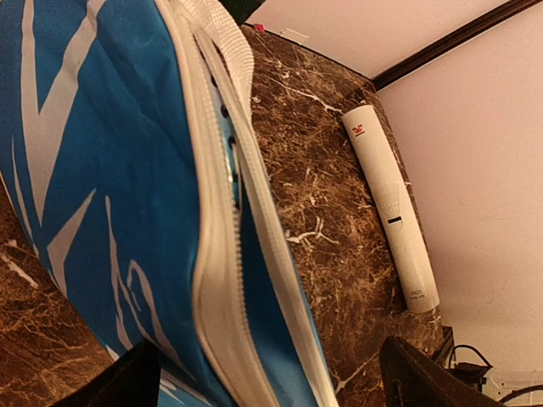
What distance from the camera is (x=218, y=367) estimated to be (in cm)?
7.2

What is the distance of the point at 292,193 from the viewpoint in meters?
0.385

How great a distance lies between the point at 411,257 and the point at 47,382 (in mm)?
533

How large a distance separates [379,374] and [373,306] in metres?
0.119

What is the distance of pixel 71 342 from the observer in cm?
18.3

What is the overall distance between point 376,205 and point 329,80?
272 mm

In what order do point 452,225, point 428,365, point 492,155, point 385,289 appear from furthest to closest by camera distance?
point 452,225 > point 492,155 > point 385,289 > point 428,365

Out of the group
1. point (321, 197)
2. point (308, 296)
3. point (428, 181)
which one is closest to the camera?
point (308, 296)

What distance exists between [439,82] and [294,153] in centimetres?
54.6

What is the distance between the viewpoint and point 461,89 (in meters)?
0.593

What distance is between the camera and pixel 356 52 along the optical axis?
2.068ft

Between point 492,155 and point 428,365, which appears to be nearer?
point 428,365

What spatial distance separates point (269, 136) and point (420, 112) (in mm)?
544

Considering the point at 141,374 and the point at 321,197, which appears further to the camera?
the point at 321,197

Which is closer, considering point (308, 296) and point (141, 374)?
point (141, 374)

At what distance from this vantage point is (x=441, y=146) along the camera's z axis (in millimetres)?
655

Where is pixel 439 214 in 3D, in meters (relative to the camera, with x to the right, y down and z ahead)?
(0.460, 0.027, 0.669)

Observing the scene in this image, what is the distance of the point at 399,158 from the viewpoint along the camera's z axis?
26.12 inches

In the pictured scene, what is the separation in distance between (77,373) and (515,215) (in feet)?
2.709

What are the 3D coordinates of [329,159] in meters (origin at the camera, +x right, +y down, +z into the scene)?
(0.106, -0.073, 0.463)

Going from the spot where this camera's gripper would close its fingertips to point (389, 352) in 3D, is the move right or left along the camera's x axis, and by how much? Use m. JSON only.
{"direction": "right", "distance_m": 0.042}

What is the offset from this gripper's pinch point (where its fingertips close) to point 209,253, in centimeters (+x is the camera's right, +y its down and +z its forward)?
(-1.6, -4.2, -2.1)

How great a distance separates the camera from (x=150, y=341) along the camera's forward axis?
3.68 inches

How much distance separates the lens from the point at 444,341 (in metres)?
0.582

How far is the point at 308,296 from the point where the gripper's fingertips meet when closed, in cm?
27.1

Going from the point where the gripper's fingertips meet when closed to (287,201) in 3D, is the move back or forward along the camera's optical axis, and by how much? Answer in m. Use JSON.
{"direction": "forward", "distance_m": 0.283}

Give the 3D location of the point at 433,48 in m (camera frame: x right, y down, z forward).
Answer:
(0.458, -0.421, 0.616)
